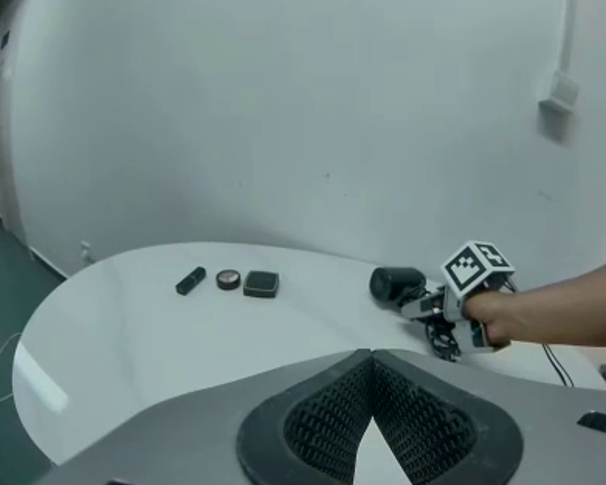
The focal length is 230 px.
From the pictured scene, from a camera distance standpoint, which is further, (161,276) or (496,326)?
(161,276)

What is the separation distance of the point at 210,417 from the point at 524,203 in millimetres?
719

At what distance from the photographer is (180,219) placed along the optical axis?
78.8 centimetres

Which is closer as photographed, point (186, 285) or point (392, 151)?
point (186, 285)

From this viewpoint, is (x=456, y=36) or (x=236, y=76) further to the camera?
(x=236, y=76)

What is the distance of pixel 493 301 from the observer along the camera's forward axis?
244 millimetres

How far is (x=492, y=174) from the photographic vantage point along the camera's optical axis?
1.446 feet

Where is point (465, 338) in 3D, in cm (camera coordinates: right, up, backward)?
(23.3, -14.8, -27.7)

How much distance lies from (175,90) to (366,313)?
0.810m

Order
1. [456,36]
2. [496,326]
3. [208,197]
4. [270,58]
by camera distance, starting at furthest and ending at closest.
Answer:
1. [208,197]
2. [270,58]
3. [456,36]
4. [496,326]

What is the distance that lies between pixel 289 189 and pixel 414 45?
477 mm

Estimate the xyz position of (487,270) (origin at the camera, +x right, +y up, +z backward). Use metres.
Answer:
(0.245, -0.040, -0.251)

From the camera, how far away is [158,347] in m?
0.344

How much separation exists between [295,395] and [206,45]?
2.661ft

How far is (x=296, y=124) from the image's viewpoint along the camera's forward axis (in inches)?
21.95

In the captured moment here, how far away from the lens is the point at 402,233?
0.575 meters

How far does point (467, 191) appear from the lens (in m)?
0.478

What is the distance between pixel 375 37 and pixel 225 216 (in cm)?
63.0

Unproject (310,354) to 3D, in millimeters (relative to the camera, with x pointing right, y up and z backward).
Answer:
(7, -182, -366)

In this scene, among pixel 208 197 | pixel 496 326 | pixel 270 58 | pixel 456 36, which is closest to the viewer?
pixel 496 326

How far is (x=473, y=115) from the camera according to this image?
0.409 meters

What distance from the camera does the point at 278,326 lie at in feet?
1.366

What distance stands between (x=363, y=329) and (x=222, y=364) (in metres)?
0.251
